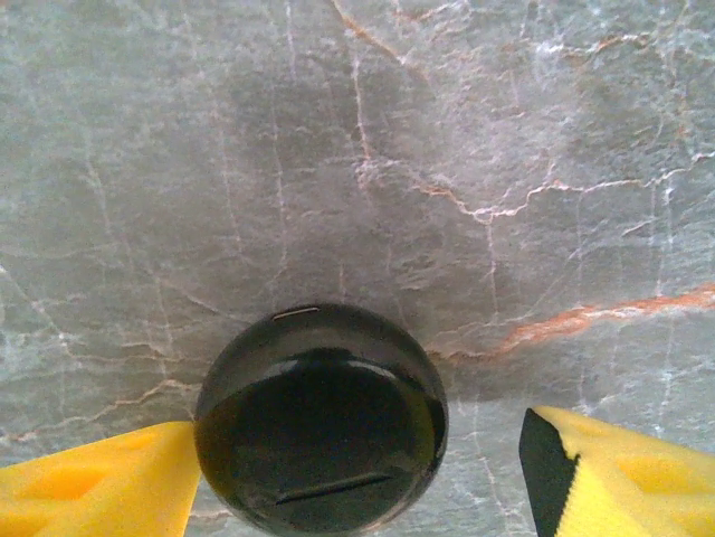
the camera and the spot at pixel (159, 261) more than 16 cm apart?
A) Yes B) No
B

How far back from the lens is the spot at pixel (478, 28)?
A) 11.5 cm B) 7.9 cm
B

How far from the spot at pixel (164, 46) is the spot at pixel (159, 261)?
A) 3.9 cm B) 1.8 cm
A

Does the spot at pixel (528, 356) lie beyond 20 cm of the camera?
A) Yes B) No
B

